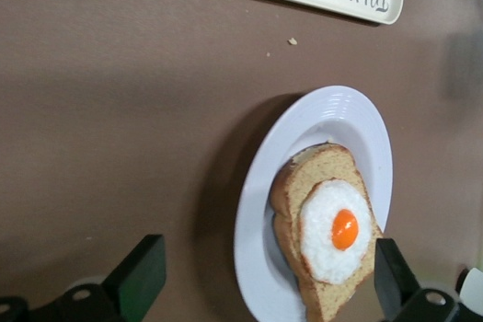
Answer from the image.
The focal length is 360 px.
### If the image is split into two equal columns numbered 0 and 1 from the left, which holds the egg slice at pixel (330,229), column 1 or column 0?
column 1

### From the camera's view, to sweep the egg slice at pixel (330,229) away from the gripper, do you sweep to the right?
yes

